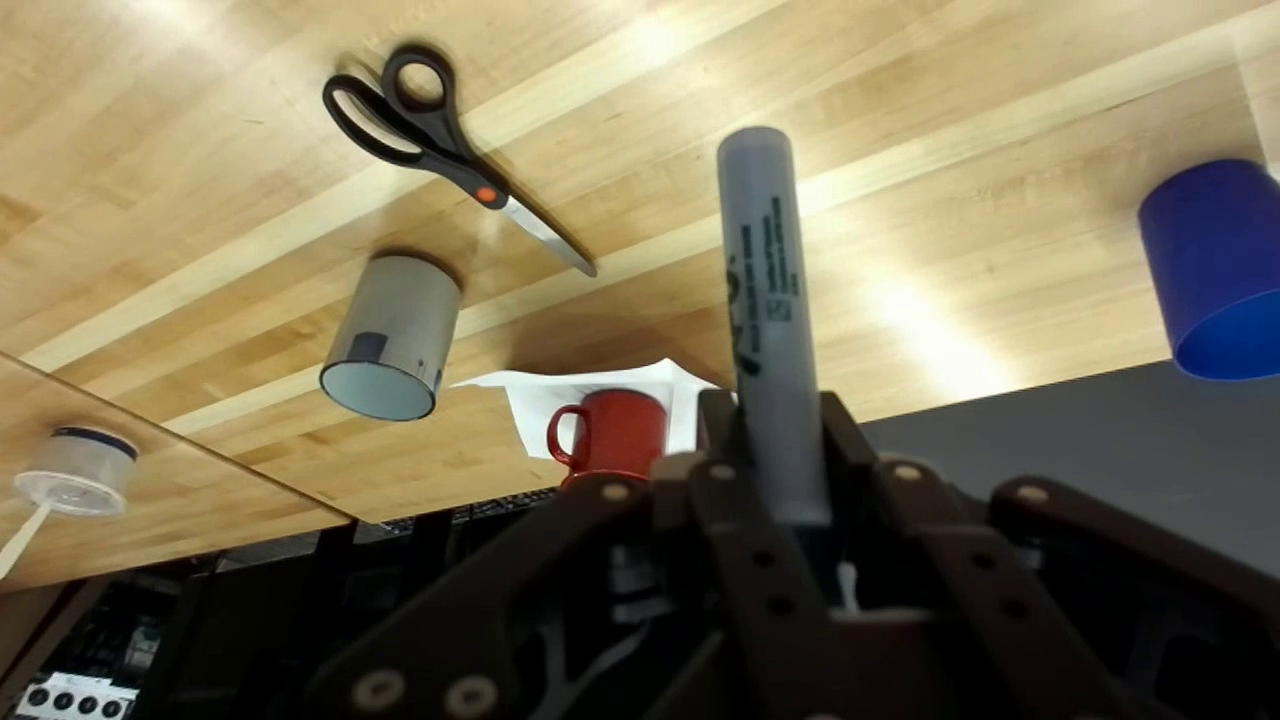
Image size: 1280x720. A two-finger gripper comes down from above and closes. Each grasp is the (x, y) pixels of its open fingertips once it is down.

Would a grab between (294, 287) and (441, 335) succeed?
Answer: No

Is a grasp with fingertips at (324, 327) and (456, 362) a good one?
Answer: Yes

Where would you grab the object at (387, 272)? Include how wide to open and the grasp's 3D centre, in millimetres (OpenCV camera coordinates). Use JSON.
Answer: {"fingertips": [[318, 333], [457, 372]], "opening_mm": 90, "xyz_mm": [-165, -4, 483]}

